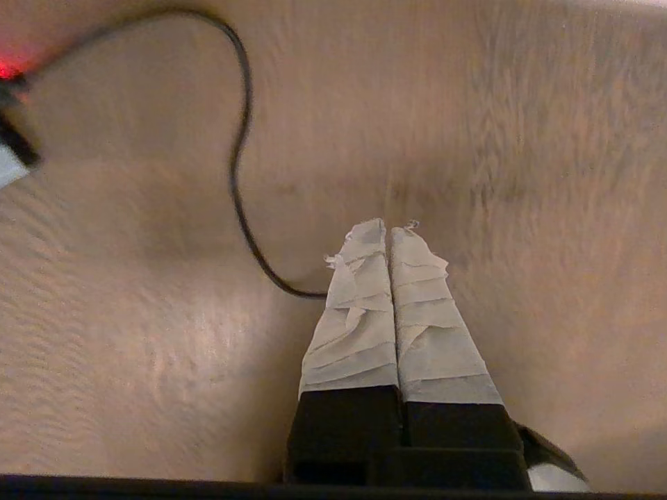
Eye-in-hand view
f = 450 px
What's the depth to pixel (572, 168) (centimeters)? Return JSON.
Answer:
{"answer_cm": 74.2}
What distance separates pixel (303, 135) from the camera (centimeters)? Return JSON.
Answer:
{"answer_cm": 58.7}
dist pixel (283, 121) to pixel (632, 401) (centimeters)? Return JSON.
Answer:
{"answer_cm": 101.3}
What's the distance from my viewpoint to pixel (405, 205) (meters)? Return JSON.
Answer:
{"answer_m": 0.669}
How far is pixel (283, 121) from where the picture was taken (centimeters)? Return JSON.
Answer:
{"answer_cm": 57.3}
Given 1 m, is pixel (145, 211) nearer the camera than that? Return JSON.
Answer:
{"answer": true}
